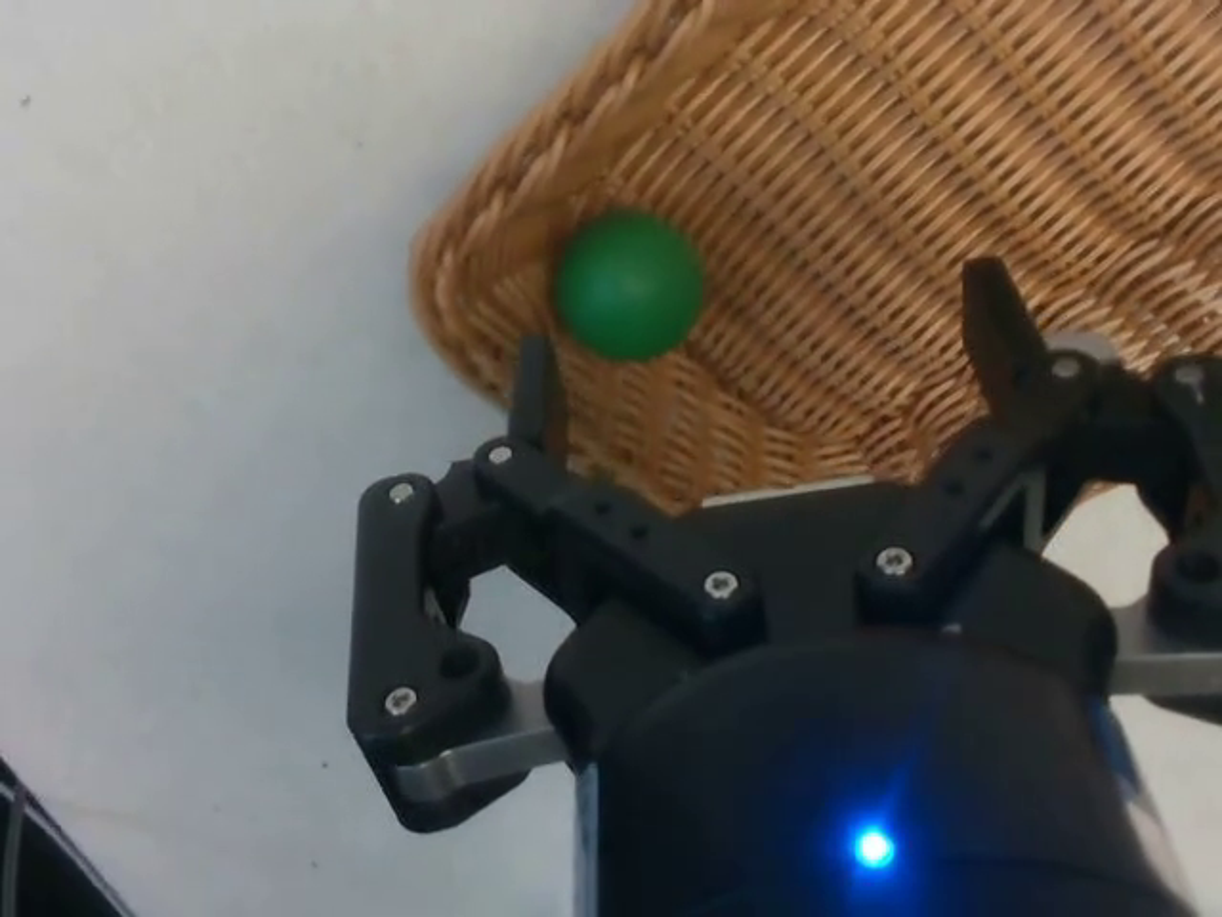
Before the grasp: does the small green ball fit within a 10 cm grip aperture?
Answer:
Yes.
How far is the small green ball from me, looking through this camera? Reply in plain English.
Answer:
Looks like 33.4 cm.
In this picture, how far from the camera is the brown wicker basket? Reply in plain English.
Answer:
Depth: 35.1 cm.
